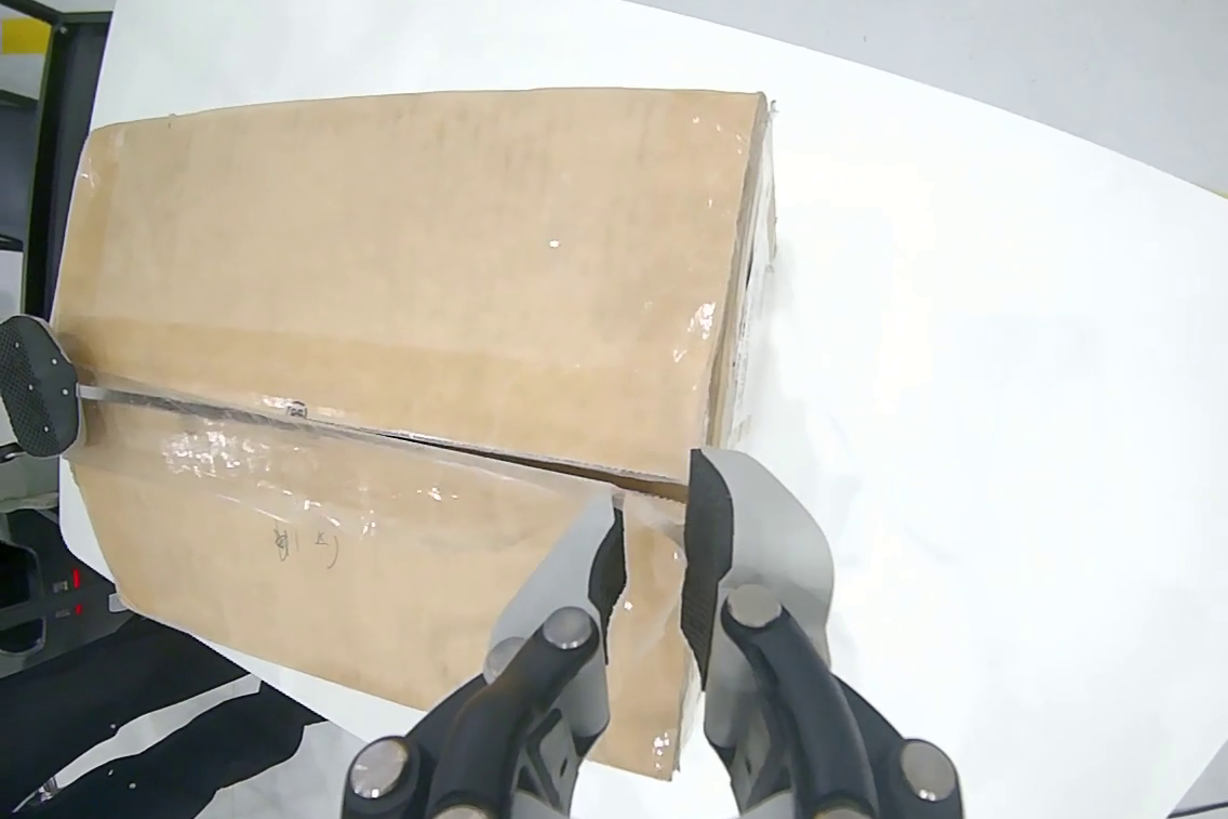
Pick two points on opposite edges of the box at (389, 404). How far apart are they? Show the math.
Actual span ≈ 24.2 cm
Endpoints: (338, 681), (447, 94)
Span in pixels = √((447 − 338)² + (681 − 94)²) = 597 px
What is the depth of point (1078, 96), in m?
0.74
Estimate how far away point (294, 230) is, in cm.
19.0
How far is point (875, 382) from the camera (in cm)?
31.6
